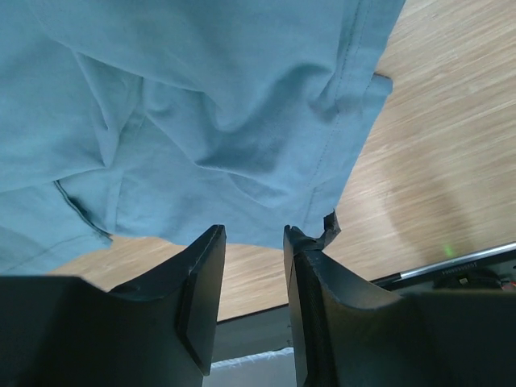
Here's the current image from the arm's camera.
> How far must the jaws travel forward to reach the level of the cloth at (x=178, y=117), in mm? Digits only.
83
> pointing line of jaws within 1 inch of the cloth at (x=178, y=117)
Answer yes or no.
No
